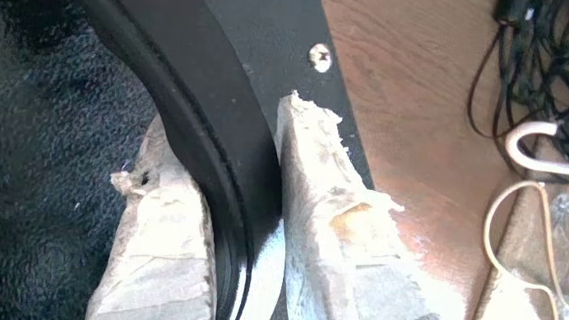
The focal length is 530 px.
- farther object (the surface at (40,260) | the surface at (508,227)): surface at (508,227)
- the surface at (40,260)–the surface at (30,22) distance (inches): 5
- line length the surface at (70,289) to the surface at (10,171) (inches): 3
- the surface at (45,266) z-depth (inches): 10
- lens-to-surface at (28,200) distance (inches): 9
